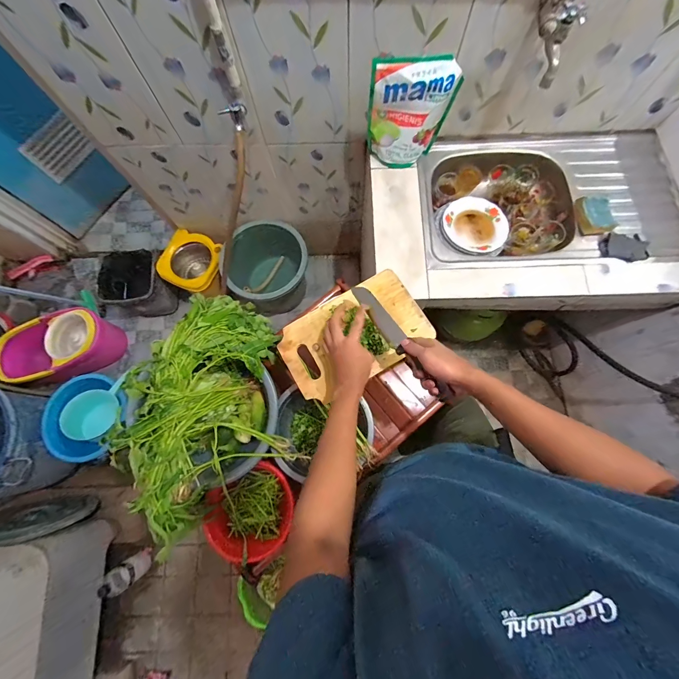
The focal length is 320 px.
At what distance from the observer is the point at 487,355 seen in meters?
1.45

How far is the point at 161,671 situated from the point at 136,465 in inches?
46.97

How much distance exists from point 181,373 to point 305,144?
2.455ft

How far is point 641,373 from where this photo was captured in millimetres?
961

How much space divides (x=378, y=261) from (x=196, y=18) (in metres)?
0.63

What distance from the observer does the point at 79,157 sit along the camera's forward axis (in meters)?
1.50

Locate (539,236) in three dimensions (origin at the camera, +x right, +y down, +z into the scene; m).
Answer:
(0.546, -0.281, 0.861)

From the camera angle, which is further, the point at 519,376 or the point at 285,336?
the point at 519,376

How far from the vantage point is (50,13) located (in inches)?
25.52

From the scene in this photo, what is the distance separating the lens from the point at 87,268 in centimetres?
166.5

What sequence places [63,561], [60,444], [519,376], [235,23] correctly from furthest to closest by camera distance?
[519,376], [60,444], [63,561], [235,23]

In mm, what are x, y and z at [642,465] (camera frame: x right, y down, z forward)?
(330, 137, 344)

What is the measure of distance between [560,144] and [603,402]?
2.904 ft

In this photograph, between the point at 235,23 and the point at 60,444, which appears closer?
the point at 235,23

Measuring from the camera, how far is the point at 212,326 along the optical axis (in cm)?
69.2

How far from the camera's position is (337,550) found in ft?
1.17

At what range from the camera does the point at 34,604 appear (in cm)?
89.5

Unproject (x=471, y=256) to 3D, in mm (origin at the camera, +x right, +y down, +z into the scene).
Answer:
(346, -216, 827)

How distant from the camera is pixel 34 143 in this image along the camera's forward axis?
1335mm

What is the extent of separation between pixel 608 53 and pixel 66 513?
6.830 feet

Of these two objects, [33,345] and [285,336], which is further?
[33,345]

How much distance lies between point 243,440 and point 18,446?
0.97 m

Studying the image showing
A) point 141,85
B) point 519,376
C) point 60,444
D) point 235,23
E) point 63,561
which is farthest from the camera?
point 519,376
